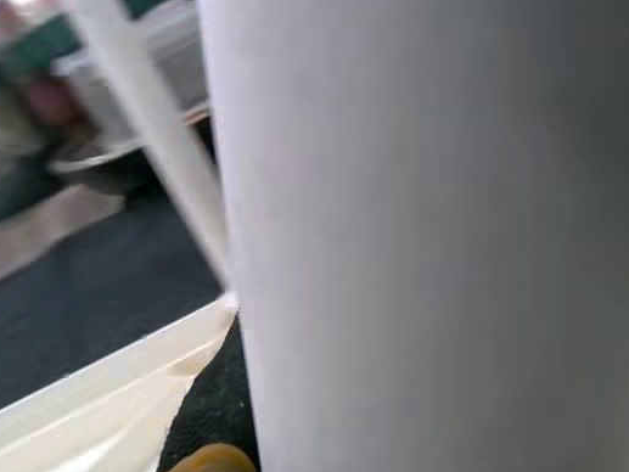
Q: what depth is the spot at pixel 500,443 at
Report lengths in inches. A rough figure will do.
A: 2 in
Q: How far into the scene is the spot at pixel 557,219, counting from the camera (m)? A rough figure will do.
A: 0.04 m
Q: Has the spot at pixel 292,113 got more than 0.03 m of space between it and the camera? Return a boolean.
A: true
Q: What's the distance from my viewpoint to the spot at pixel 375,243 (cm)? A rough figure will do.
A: 5 cm
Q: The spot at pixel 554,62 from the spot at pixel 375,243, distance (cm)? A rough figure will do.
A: 2 cm
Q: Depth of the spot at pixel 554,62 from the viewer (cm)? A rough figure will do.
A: 4 cm
